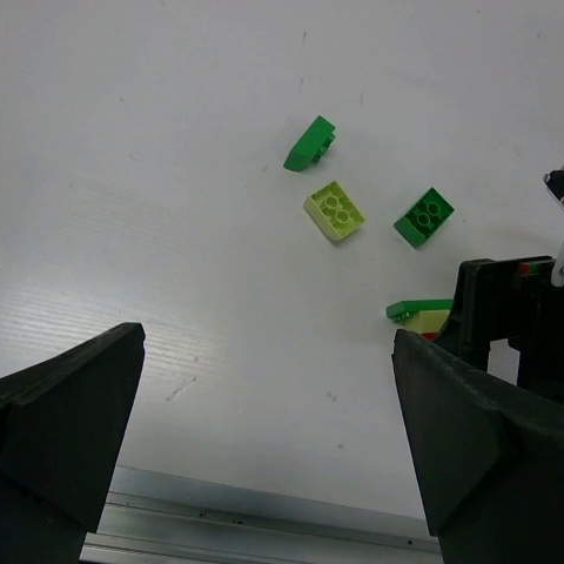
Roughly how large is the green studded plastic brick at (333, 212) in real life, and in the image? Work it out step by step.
Real size ≈ 4.6 cm
Edge pixels: (317, 192), (349, 232)
Size in pixels = √((349 − 317)² + (232 − 192)²) = 51 px
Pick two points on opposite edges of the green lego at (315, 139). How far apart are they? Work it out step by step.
Real size ≈ 5.3 cm
Edge pixels: (292, 170), (329, 123)
Size in pixels = √((329 − 292)² + (170 − 123)²) = 60 px
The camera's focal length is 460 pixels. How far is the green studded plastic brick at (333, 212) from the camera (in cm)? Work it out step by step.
Depth = focal length × real size / size in pixels = 460 × 4.6 / 51 = 41.5 cm
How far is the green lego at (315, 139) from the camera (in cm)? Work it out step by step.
Depth = focal length × real size / size in pixels = 460 × 5.3 / 60 = 40.6 cm
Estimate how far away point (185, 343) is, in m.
0.372
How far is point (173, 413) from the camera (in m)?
0.359
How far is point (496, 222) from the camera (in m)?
0.468
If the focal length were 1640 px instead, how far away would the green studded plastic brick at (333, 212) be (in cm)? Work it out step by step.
Depth = focal length × real size / size in pixels = 1640 × 4.6 / 51 = 147.9 cm
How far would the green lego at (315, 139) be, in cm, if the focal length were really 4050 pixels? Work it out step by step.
Depth = focal length × real size / size in pixels = 4050 × 5.3 / 60 = 357.8 cm
